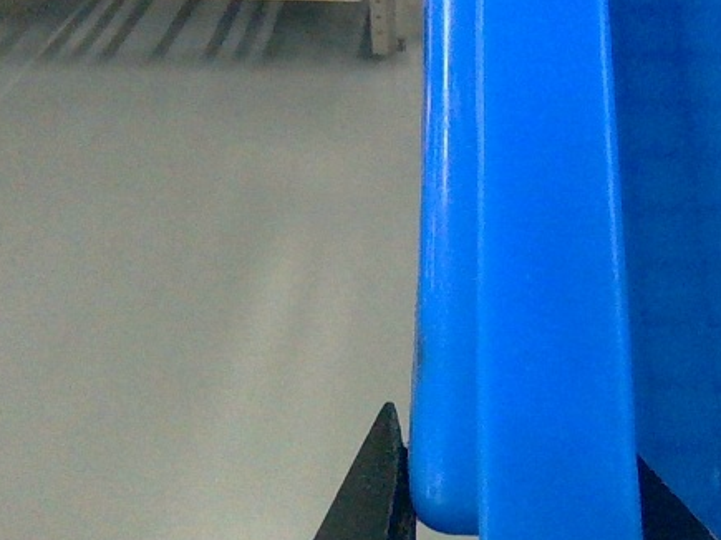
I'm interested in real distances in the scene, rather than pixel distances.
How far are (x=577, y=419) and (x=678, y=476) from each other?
0.562 feet

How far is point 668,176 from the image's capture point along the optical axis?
237mm

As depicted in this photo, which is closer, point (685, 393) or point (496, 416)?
point (496, 416)

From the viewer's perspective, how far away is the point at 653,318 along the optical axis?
21.7cm

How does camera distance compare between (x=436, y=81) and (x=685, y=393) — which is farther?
(x=685, y=393)

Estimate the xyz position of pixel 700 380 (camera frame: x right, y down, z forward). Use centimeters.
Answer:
(11.2, 3.7, 21.2)

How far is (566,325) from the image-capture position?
0.06m

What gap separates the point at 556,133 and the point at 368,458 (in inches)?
1.74

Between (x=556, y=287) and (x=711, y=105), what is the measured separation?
0.718 feet

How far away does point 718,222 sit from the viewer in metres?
0.23

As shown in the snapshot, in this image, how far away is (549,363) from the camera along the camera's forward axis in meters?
0.06

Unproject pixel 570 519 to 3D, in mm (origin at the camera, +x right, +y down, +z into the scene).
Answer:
(20, 23, 61)

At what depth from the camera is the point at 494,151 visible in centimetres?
6.9

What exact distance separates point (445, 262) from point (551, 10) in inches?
1.18

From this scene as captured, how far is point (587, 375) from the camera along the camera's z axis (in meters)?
0.06

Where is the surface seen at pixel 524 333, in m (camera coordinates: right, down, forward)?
(0.016, 0.006, 0.065)

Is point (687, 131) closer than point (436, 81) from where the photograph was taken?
No

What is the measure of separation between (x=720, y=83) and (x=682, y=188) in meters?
0.05

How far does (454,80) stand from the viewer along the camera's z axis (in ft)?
0.24

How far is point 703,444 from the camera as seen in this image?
0.678ft
